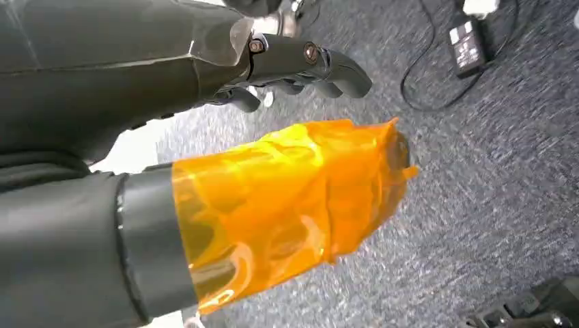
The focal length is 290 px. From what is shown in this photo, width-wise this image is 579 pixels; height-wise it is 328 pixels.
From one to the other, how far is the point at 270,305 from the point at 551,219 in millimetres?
687

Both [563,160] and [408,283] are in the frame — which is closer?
[563,160]

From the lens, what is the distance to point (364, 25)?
72.9cm

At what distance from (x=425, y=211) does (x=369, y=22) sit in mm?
472

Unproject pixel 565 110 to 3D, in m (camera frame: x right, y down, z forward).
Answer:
(0.405, -0.083, 0.433)

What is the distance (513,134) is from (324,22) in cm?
57.7

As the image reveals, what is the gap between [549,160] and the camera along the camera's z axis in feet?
1.439

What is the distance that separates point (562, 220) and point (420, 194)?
21.1 centimetres

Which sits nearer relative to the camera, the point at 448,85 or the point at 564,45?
the point at 564,45

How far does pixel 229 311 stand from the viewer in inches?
38.20

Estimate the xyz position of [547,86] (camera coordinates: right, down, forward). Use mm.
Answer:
(395, -123, 450)

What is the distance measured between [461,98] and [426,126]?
7.8 centimetres

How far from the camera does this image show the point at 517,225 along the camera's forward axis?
457 millimetres

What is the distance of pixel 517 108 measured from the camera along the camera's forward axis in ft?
1.557

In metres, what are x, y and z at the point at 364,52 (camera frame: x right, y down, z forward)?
(0.172, -0.276, 0.713)

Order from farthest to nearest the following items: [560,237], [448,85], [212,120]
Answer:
[212,120] > [448,85] > [560,237]

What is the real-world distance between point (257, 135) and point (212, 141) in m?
0.298

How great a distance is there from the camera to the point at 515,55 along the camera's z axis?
486 millimetres

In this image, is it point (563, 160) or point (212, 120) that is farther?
point (212, 120)

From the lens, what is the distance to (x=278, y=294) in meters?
0.819

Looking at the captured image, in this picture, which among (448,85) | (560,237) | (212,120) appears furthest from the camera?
(212,120)

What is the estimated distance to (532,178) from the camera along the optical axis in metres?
0.450

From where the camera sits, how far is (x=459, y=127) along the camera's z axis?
1.756 ft
